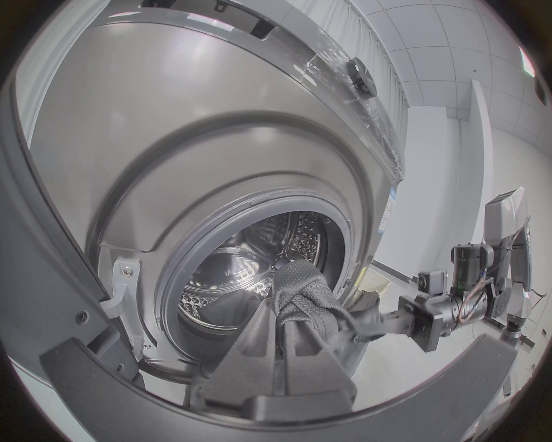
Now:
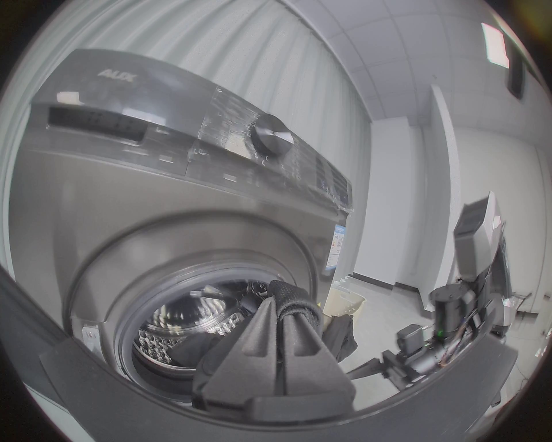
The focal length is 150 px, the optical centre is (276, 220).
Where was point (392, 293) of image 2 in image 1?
[408, 286]
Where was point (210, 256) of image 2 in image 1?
[301, 177]
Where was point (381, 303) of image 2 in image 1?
[398, 293]
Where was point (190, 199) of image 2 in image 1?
[302, 105]
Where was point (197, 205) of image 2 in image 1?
[307, 113]
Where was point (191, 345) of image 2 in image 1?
[226, 304]
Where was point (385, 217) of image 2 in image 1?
[414, 208]
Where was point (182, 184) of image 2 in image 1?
[297, 87]
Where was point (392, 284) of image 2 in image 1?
[410, 278]
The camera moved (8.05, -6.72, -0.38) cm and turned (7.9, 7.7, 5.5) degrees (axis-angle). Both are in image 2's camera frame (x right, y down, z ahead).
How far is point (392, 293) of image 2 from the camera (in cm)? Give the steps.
In image 1: (408, 286)
Lens distortion: too large to triangulate
Depth ≈ 170.3 cm
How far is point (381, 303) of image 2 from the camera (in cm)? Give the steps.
In image 1: (398, 293)
Lens distortion: too large to triangulate
Depth ≈ 137.8 cm
